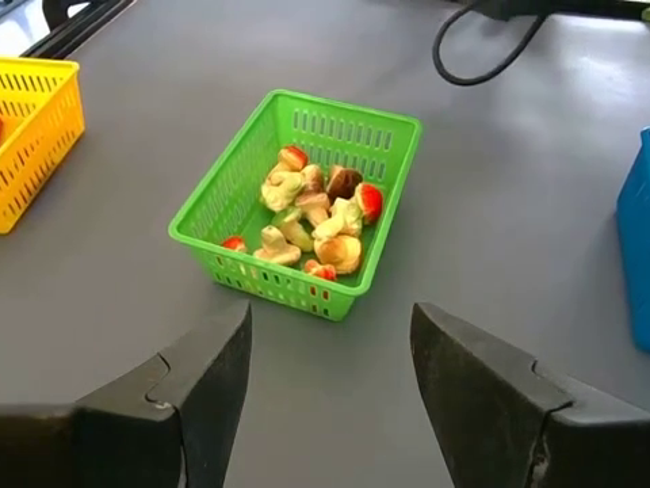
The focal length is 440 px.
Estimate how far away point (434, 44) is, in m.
0.473
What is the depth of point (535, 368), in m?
0.071
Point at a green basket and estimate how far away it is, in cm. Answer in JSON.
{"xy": [359, 137], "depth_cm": 31.7}
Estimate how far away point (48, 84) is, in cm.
36.1
